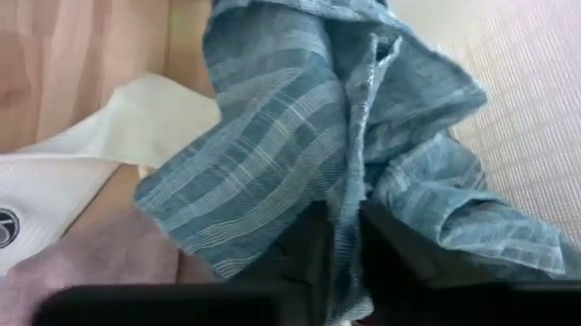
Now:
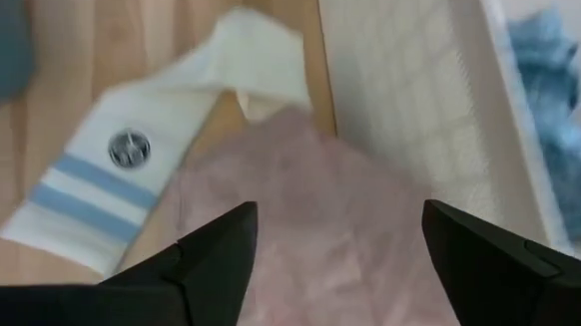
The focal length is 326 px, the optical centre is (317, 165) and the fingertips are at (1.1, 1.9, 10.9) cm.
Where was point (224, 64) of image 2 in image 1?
[115, 135]
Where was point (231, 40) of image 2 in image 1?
[128, 109]
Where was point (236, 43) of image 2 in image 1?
[134, 112]
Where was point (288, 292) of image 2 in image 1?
out of view
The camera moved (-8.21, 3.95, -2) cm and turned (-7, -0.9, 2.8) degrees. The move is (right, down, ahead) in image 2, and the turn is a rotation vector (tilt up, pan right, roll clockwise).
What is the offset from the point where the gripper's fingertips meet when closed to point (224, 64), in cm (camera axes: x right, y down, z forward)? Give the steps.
Match in image 1: (115, 135)
Lens distortion: small
Corrected for the turn = (115, 135) rotated by (7, 0.9, -2.8) degrees = (116, 105)
Shift in x = 116 - 224 = -108 px
Pixels from centre = 116 - 317 = -201 px
Depth = (focal length · move right - pixels from centre · move ahead) / shift = (326 · (-8.21) - (-201) · (-2)) / (-108) = (-2676.46 - 402) / (-108) = -3078.46 / (-108) = 28.5 cm
Right of the camera = (x - centre x) · depth / focal length = (224 - 317) · 28.5 / 326 = -8.1 cm
Down from the camera = (y - centre y) · depth / focal length = (64 - 165) · 28.5 / 326 = -8.8 cm
Offset = (right, down, depth) - fingertips = (-8.1, -8.8, 28.5) - (1.1, 1.9, 10.9) = (-9.2, -10.7, 17.6) cm
Between the fingers? no
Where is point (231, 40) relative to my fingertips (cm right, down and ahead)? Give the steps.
Match in image 1: (128, 109)
Lens distortion: small
Corrected for the turn = (128, 109) rotated by (7, 0.9, -2.8) degrees = (126, 77)
Shift in x = 126 - 231 = -105 px
Pixels from centre = 126 - 317 = -191 px
Depth = (focal length · move right - pixels from centre · move ahead) / shift = (326 · (-8.21) - (-191) · (-2)) / (-105) = (-2676.46 - 382) / (-105) = -3058.46 / (-105) = 29.1 cm
Right of the camera ≈ -7.8 cm
Down from the camera ≈ -11.3 cm
Offset = (right, down, depth) - fingertips = (-7.8, -11.3, 29.1) - (1.1, 1.9, 10.9) = (-8.9, -13.2, 18.2) cm
Between the fingers? no
